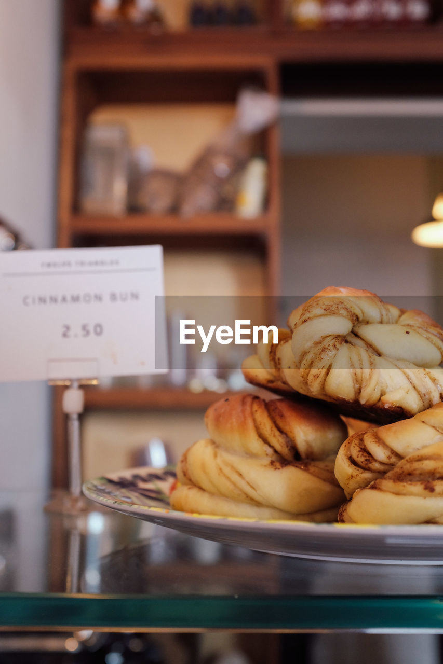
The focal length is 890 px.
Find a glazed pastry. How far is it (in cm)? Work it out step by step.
Position in the image: (263, 462)
Edge pixels: (177, 473), (336, 453)
Size in pixels = √((336 - 177)² + (473 - 453)²) = 160 px
Actual size ≈ 9.0 cm
Depth = focal length × actual size / size in pixels = 890 × 9.0 / 160 = 50.1 cm
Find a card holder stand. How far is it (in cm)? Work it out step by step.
Position in the image: (74, 455)
Edge pixels: (70, 512), (75, 379)
Size in pixels = √((75 - 70)² + (512 - 379)²) = 133 px
Actual size ≈ 9.0 cm
Depth = focal length × actual size / size in pixels = 890 × 9.0 / 133 = 60.2 cm
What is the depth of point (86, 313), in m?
0.571
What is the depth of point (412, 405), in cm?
48.6
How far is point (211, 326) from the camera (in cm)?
51.9
